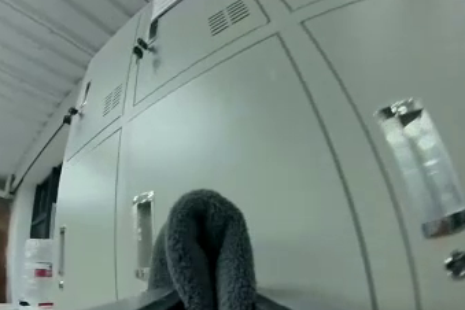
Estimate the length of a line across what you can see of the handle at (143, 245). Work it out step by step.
True size ≈ 11.0 cm
Edge pixels: (143, 194), (143, 280)
Apparent size = 280 - 194 = 86 px
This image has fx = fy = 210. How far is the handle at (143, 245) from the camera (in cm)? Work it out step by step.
Depth = focal length × true size / apparent size = 210 × 11.0 / 86 = 26.9 cm
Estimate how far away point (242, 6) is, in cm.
26.1
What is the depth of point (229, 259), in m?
0.091
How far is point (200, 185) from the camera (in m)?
0.218
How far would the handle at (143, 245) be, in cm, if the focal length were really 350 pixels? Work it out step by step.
Depth = focal length × true size / apparent size = 350 × 11.0 / 86 = 44.8 cm
